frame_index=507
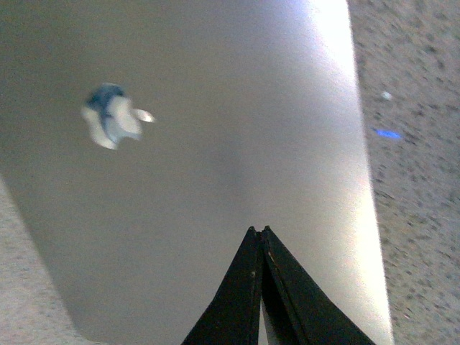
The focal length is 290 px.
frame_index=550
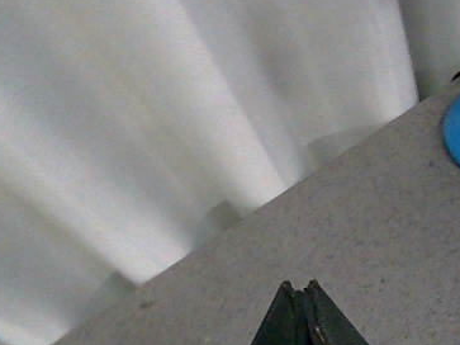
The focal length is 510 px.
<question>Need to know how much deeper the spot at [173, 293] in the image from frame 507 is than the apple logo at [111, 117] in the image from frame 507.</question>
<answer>1.1 inches</answer>
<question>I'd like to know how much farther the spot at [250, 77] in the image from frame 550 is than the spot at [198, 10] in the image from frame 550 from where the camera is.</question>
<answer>2.4 inches</answer>
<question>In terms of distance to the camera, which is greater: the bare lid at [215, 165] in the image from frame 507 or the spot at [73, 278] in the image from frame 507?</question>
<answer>the spot at [73, 278] in the image from frame 507</answer>
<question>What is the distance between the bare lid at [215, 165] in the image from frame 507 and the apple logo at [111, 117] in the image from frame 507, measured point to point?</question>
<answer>2.3 inches</answer>
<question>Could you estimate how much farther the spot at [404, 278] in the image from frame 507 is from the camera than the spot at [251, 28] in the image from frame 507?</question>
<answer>0.9 inches</answer>
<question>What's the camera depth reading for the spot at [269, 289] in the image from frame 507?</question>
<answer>3.1 inches</answer>
